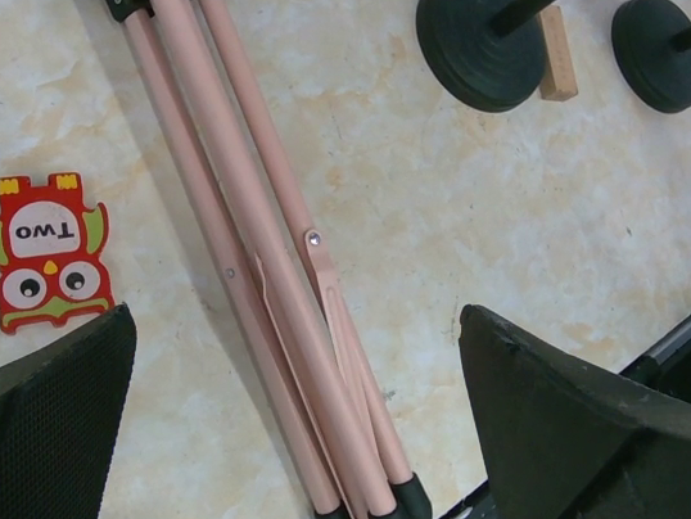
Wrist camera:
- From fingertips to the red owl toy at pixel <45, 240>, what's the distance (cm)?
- Around 15.3 centimeters to the red owl toy at pixel <45, 240>.
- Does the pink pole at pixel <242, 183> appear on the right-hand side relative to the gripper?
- no
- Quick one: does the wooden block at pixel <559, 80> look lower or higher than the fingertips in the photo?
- The wooden block at pixel <559, 80> is higher in the photo.
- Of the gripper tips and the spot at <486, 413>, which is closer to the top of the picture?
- The gripper tips are nearer the top of the picture than the spot at <486, 413>.
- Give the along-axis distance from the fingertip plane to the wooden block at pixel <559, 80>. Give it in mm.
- Looks like 289 millimeters.
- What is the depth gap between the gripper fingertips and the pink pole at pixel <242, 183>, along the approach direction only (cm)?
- It's 10.7 centimeters.
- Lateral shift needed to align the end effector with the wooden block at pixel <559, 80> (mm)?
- Just about 200 millimeters right.
